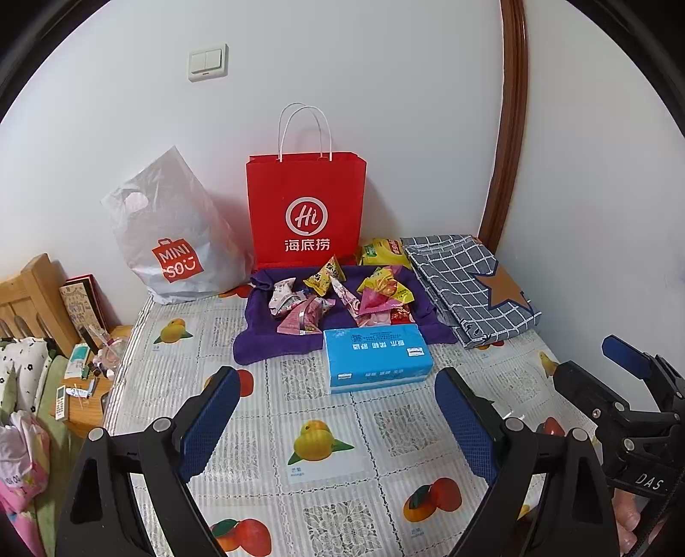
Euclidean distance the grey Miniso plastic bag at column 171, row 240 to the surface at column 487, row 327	631 millimetres
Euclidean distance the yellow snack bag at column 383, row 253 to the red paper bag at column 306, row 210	228 millimetres
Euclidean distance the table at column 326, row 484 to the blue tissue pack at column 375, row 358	186 millimetres
